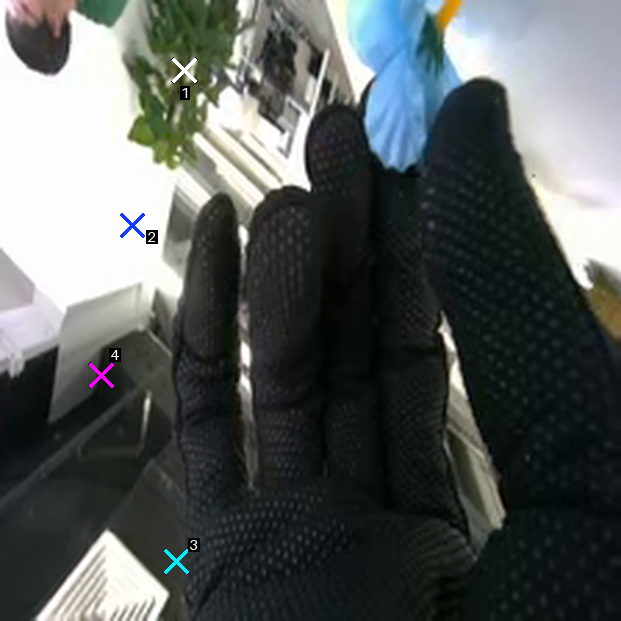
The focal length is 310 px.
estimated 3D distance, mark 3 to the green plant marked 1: 2.3 metres
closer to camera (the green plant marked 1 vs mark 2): The green plant marked 1
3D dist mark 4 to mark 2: 0.9 metres
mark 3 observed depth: 2.3 metres
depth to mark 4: 3.2 metres
